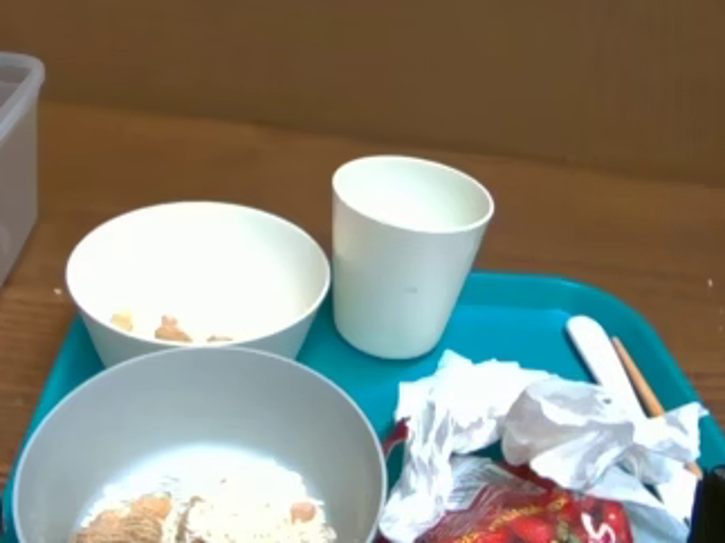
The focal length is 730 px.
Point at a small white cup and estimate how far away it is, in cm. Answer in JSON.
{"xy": [402, 290], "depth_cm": 33.6}
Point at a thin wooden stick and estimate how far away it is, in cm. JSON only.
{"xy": [631, 369], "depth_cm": 38.0}
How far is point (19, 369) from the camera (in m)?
0.34
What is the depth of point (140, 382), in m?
0.28
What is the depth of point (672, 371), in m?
0.37
